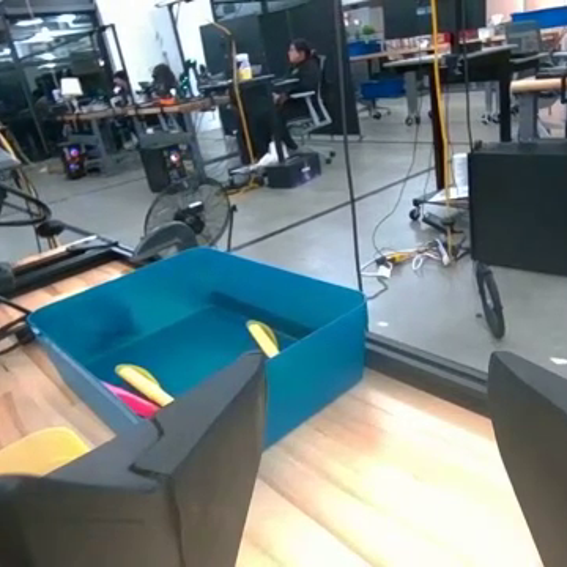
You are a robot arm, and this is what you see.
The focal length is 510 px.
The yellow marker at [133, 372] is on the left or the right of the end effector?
Left
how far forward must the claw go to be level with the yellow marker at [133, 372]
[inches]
About 11.1 in
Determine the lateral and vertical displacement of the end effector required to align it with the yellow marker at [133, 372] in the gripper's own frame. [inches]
Left by 7.0 in; down by 6.4 in
